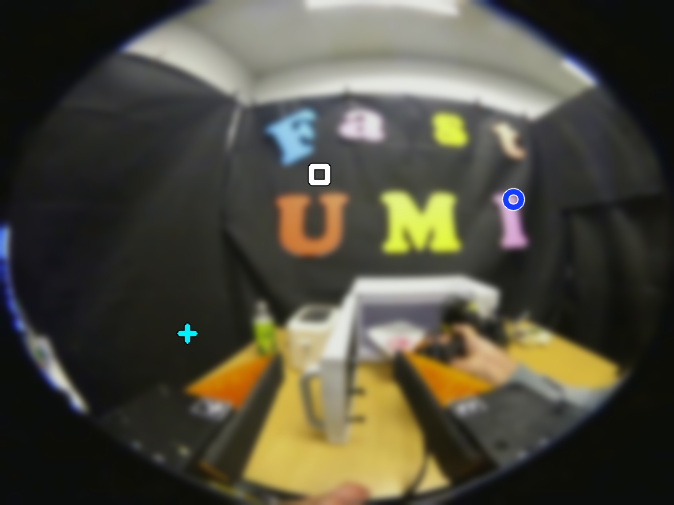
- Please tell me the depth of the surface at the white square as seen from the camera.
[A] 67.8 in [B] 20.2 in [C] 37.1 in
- C
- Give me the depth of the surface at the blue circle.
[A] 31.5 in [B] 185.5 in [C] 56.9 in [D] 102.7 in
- A
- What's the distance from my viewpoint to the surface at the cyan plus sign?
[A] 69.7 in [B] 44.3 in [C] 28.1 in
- C
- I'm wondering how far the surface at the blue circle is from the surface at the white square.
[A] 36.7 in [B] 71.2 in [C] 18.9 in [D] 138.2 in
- A
